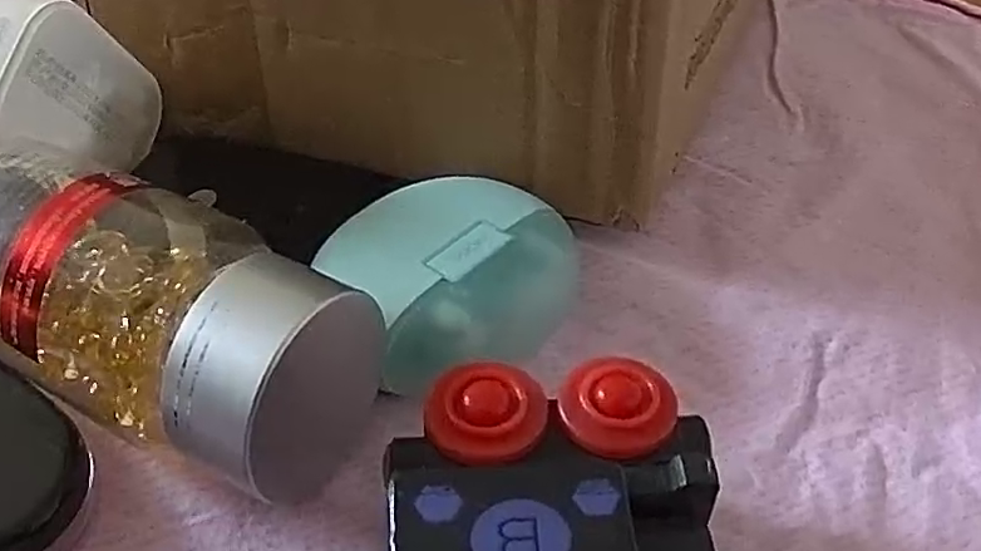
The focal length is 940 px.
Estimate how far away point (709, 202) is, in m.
0.23
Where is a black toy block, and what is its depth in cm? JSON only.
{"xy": [546, 529], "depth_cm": 13.0}
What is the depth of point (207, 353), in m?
0.14
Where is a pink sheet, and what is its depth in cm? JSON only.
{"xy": [887, 274], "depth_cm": 21.0}
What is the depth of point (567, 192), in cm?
20.5
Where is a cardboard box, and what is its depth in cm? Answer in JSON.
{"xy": [407, 13], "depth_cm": 18.8}
